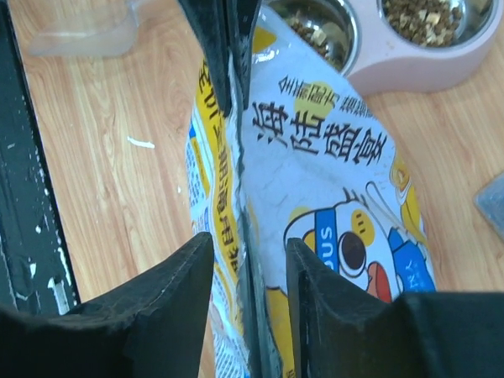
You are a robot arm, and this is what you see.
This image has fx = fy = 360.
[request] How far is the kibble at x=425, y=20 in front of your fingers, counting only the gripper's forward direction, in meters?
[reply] 0.321m
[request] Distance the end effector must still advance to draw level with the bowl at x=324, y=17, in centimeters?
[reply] 32.8cm
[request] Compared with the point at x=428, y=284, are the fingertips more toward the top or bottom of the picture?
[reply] Top
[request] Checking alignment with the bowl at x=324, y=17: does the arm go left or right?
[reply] Right
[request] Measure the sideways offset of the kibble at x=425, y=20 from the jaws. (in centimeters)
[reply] 18.3cm right
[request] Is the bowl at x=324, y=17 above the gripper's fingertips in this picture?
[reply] Yes
